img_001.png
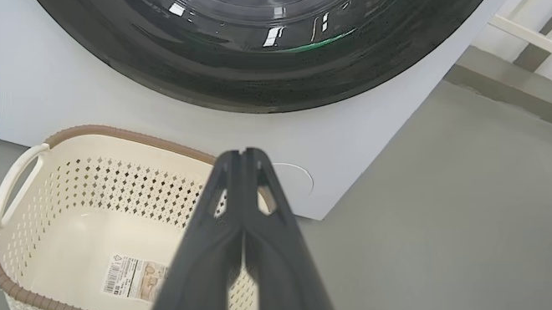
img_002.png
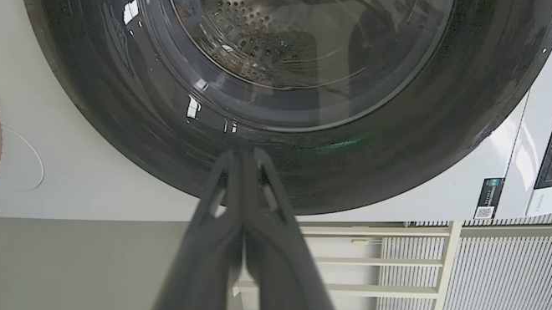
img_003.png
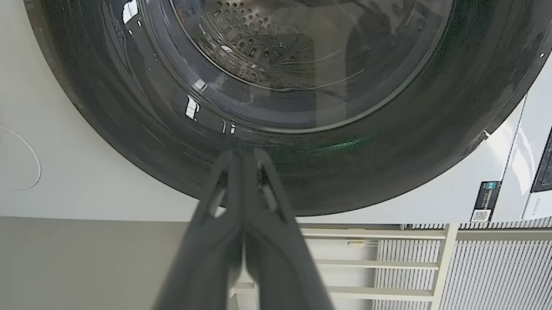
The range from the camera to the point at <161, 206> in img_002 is 52.0 centimetres.
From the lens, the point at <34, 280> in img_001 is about 47.1 centimetres away.
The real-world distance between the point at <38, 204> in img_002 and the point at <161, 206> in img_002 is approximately 17.3 centimetres.
